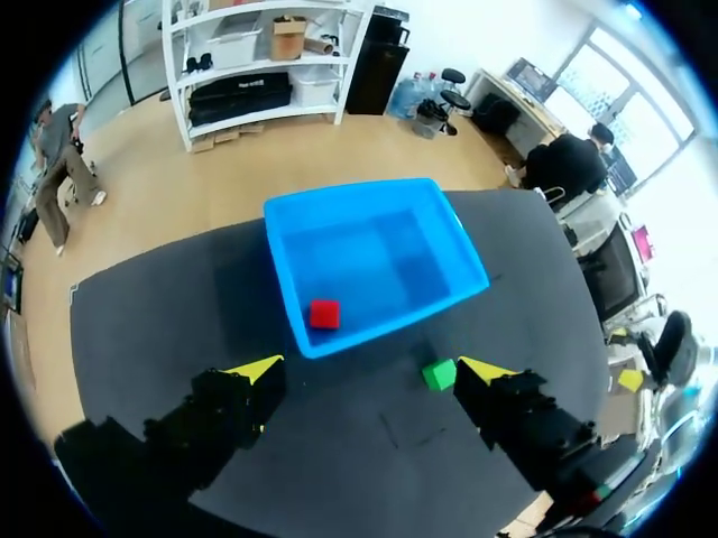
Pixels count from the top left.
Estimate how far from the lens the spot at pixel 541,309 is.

37.2 cm

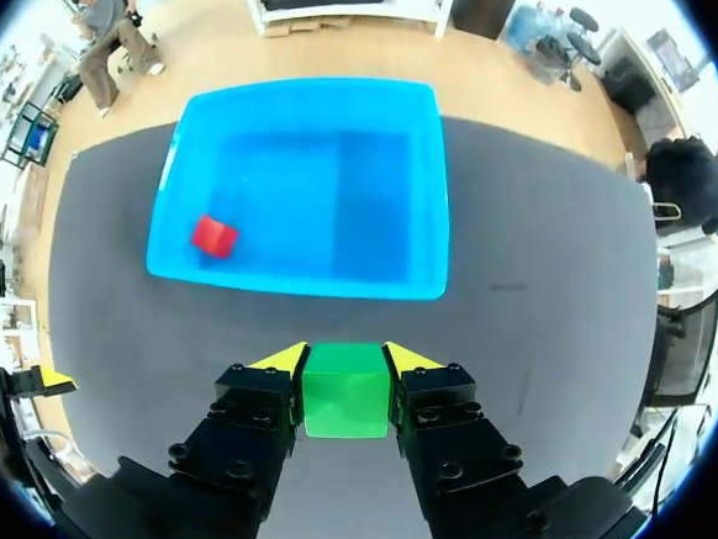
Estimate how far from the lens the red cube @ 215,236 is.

20.2 cm

